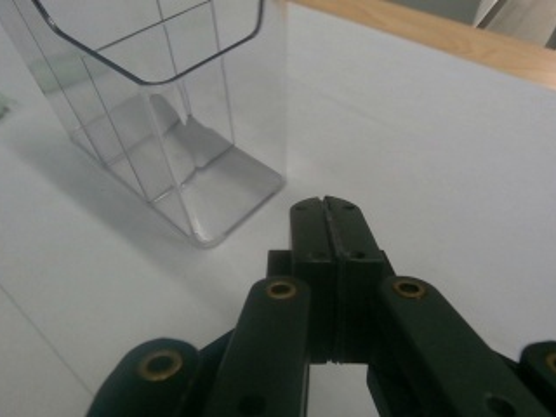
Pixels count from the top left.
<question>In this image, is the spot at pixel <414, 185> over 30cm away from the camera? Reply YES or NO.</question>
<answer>NO</answer>
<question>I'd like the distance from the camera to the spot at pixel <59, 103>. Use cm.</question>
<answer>18.9</answer>
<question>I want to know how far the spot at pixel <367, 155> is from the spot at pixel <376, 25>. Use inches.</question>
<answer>7.8</answer>
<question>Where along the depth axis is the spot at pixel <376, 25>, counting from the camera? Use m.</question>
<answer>0.345</answer>
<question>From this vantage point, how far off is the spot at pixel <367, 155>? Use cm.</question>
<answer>20.9</answer>
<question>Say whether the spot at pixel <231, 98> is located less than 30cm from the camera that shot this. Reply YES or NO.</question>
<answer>YES</answer>
